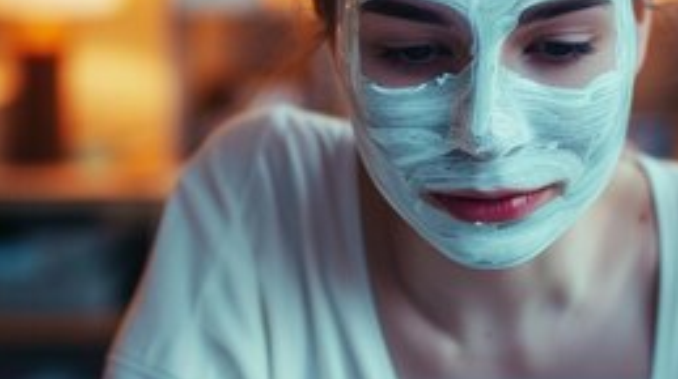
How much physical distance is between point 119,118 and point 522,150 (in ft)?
8.84

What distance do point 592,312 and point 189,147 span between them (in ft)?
8.06

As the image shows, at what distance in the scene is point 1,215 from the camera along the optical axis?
3.58m

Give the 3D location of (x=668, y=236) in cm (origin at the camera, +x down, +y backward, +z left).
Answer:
(4, -123, -25)

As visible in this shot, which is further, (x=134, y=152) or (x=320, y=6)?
(x=134, y=152)

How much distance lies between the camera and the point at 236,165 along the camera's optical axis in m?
1.28

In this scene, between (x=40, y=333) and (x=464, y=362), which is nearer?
(x=464, y=362)

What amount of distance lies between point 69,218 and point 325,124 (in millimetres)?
2297

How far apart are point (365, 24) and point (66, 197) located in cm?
240

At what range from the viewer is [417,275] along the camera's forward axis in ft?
4.12

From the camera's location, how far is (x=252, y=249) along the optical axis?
1249 mm

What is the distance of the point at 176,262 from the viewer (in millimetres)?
1232

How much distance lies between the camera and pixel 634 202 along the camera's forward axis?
1.27 meters

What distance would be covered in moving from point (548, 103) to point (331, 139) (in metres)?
0.25

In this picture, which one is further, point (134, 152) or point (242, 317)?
point (134, 152)

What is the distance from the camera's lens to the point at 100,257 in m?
3.48

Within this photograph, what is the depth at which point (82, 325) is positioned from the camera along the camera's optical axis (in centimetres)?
351

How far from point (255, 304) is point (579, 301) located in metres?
0.25

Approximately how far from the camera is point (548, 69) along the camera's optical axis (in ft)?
3.70

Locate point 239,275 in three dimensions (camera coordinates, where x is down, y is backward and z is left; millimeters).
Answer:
(64, -1234, 73)

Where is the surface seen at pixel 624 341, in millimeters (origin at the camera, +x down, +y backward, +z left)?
(115, -1241, -215)
